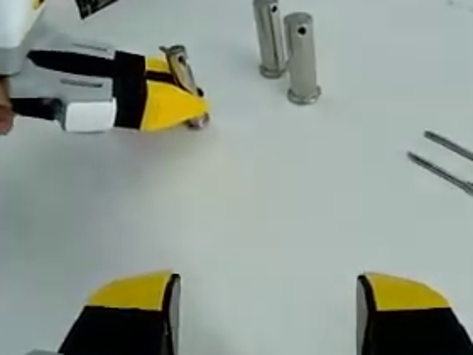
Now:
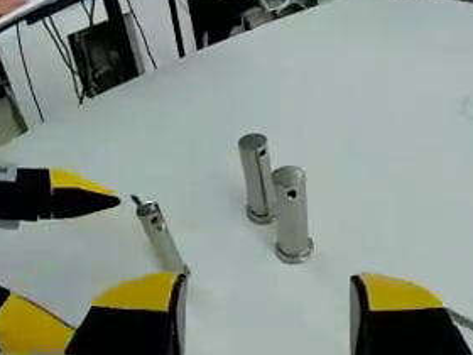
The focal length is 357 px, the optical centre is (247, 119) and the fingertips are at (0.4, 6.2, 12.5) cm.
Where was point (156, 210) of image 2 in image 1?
[181, 51]
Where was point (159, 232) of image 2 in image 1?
[184, 67]
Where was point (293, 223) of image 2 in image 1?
[302, 60]
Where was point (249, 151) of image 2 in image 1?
[262, 8]
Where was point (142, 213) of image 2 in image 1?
[169, 53]
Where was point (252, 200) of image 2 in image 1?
[265, 58]
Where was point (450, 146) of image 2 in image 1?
[443, 26]
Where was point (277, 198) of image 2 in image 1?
[288, 49]
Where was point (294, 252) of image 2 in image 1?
[304, 94]
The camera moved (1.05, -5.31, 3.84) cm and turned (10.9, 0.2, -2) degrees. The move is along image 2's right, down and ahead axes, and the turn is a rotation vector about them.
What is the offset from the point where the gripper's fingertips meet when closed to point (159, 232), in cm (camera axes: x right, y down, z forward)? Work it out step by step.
In image 1: (184, 67)
Lens distortion: too large to triangulate
Depth by eye ~ 18.9 cm
Right of the camera ~ -4.9 cm
Down from the camera ~ 6.3 cm
Offset = (right, down, depth) - fingertips = (-4.9, 6.3, 18.9) - (0.4, 6.2, 12.5) = (-5.3, 0.1, 6.4) cm
Between the fingers? no
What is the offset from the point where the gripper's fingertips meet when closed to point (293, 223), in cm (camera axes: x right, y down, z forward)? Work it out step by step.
In image 1: (302, 60)
Lens distortion: small
With the camera's turn undone = (302, 60) rotated by (-10.9, -0.2, 2) degrees = (301, 130)
Disparity in y = 130 - 223 = -93 px
Pixels from centre = 130 - 119 = 11 px
Depth = (focal length * move down - pixels from centre * move ahead) / disparity = (357 * (-5.31) - 11 * 3.84) / (-93) = (-1895.67 - 42.24) / (-93) = -1937.91 / (-93) = 20.8 cm
Right of the camera ~ 2.8 cm
Down from the camera ~ 6.4 cm
Offset = (right, down, depth) - fingertips = (2.8, 6.4, 20.8) - (0.4, 6.2, 12.5) = (2.4, 0.2, 8.3) cm
Between the fingers? no
